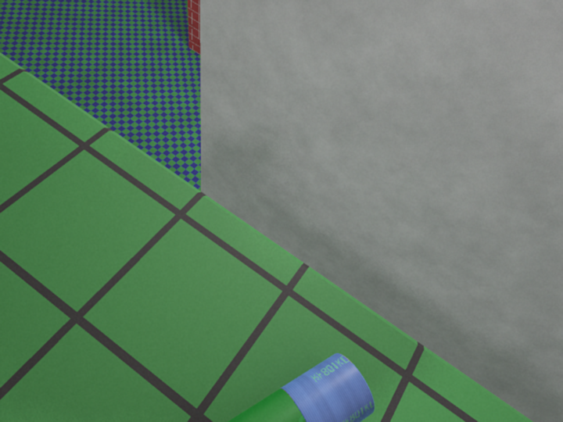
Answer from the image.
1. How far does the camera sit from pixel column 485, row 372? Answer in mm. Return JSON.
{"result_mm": 797}
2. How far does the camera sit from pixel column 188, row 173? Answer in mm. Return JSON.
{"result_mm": 1123}
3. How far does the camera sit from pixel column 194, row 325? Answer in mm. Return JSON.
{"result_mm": 131}
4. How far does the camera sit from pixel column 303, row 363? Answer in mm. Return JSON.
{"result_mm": 130}
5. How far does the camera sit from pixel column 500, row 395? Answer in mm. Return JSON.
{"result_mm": 824}
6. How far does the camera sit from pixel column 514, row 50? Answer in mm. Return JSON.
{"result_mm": 386}
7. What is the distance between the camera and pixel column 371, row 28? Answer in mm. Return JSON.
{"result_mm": 452}
